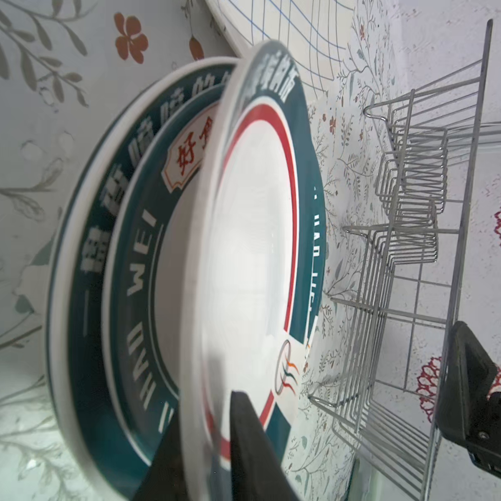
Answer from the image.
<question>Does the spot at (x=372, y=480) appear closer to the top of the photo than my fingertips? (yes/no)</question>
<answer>no</answer>
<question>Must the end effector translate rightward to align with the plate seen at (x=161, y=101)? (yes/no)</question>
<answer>no</answer>
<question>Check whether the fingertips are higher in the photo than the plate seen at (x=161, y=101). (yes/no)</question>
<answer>no</answer>
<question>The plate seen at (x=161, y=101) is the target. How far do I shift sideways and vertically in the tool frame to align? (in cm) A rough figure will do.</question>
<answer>left: 2 centimetres / up: 9 centimetres</answer>
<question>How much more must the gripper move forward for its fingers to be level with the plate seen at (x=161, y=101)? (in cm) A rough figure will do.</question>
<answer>approximately 3 centimetres</answer>
